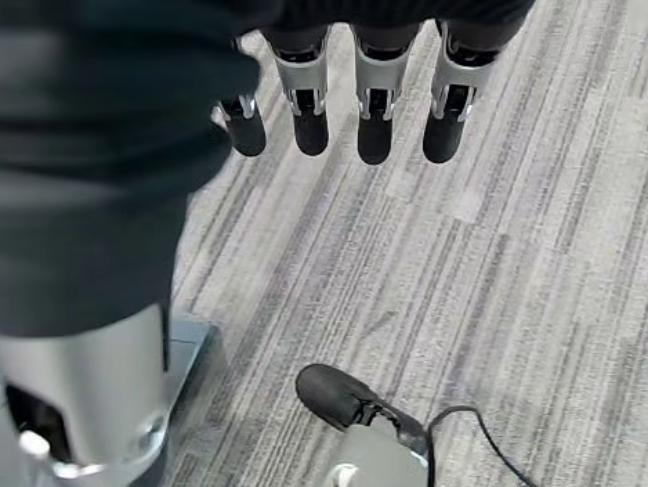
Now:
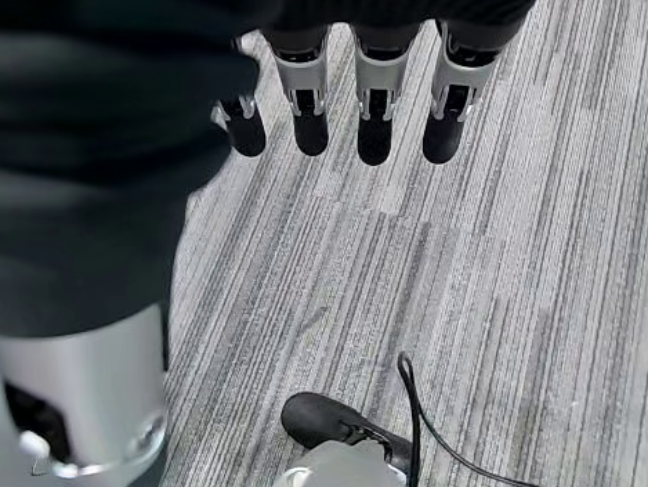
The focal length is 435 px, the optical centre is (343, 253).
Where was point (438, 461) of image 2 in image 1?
[504, 482]
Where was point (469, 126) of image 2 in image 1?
[555, 135]
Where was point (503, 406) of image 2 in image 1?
[577, 434]
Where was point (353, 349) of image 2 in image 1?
[419, 358]
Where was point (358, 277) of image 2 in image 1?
[428, 284]
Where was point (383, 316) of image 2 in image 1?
[453, 328]
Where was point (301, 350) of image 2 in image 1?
[366, 353]
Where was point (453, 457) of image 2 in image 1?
[520, 480]
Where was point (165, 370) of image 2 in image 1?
on the gripper
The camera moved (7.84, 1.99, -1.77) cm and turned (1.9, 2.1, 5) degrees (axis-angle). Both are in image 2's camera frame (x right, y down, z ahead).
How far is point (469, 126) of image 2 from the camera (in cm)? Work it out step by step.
Same point in image 1: (555, 135)
Lens distortion: small
Corrected for the turn = (555, 135) rotated by (-1.9, -2.1, -5) degrees = (524, 135)
Disparity in x = 524 − 469 = 55 px
Pixels from centre = 524 − 343 = 181 px
Depth = (focal length × move right − pixels from centre × move ahead) ÷ disparity = (435 × 7.84 − 181 × (-1.77)) ÷ 55 = (3410.4 − (-320.37)) ÷ 55 = 3730.77 ÷ 55 = 67.8 cm
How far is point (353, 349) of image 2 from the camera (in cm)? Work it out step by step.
Same point in image 1: (419, 358)
Lens distortion: small
Corrected for the turn = (419, 358) rotated by (-1.9, -2.1, -5) degrees = (413, 366)
Disparity in x = 413 − 353 = 60 px
Pixels from centre = 413 − 343 = 70 px
Depth = (focal length × move right − pixels from centre × move ahead) ÷ disparity = (435 × 7.84 − 70 × (-1.77)) ÷ 60 = (3410.4 − (-123.9)) ÷ 60 = 3534.3 ÷ 60 = 58.9 cm
